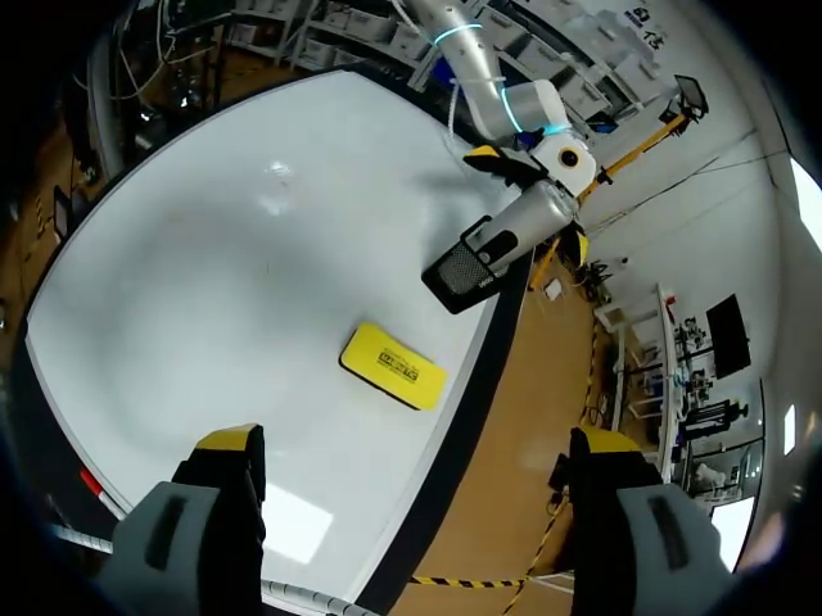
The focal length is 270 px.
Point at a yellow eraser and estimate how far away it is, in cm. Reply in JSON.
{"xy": [373, 356], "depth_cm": 26.5}
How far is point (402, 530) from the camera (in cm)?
23.3
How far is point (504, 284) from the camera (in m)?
0.281
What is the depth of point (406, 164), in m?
0.422
